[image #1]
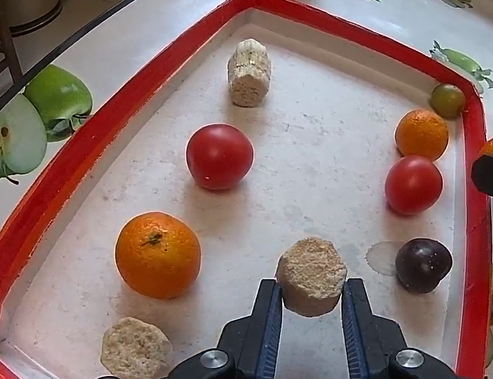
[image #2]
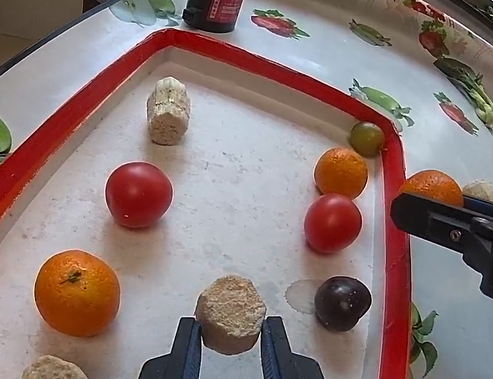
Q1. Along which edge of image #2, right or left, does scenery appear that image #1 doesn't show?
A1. right

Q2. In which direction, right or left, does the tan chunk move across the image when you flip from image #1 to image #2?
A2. left

